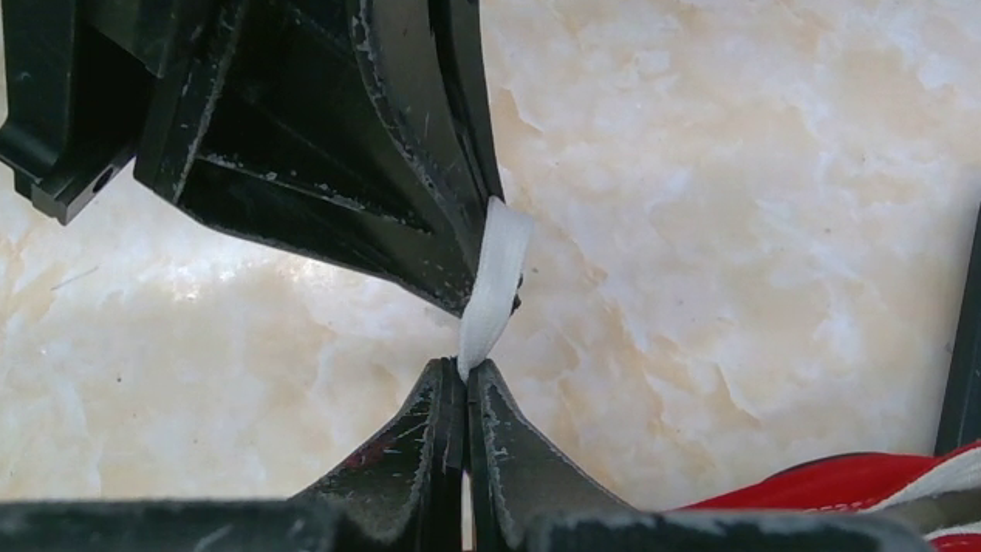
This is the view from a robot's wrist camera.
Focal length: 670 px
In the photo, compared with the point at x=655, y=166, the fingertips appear lower.
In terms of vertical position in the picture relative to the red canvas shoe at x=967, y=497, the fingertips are further up.
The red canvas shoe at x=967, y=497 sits 13cm from the gripper's fingertips.
